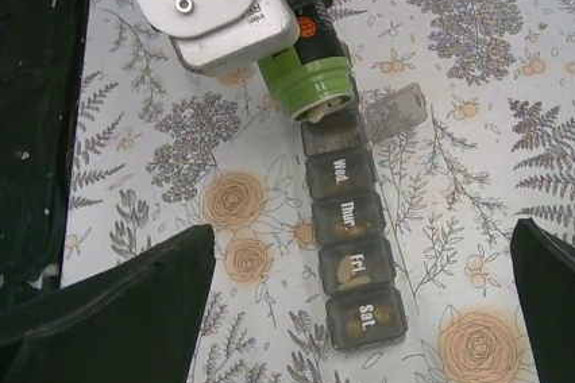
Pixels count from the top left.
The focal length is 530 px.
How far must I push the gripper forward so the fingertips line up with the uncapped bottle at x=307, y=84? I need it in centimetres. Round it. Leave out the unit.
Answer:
14
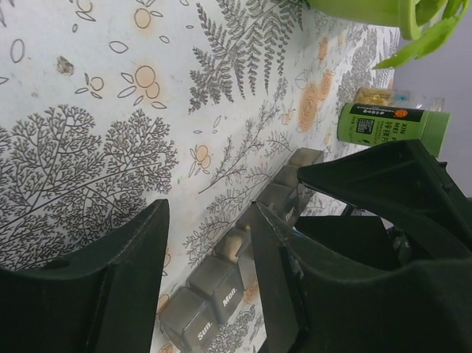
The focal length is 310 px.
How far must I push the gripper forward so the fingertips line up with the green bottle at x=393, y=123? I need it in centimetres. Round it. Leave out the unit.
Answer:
17
